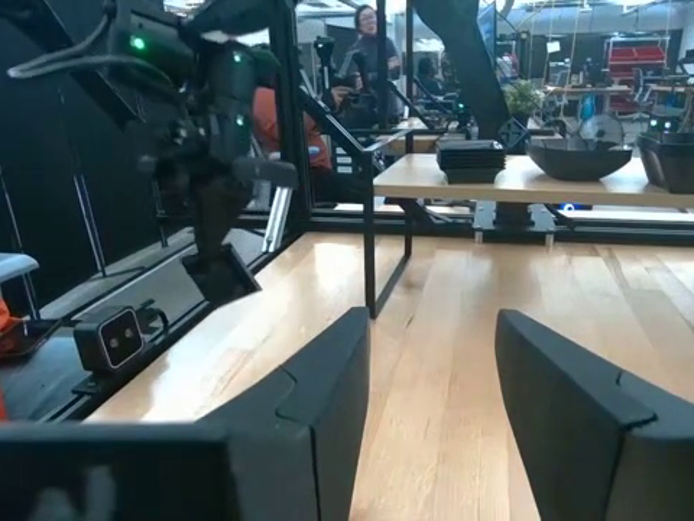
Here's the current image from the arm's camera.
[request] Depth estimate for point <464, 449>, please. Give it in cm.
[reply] Approx. 32.4cm.
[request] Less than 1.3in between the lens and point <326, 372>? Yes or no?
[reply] No.
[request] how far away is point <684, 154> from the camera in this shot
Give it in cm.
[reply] Approx. 37.3cm.
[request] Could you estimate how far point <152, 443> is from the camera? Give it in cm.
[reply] Approx. 3.6cm.
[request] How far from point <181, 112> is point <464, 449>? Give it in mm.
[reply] Approx. 360mm.
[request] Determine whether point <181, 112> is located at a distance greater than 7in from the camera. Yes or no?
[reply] Yes.
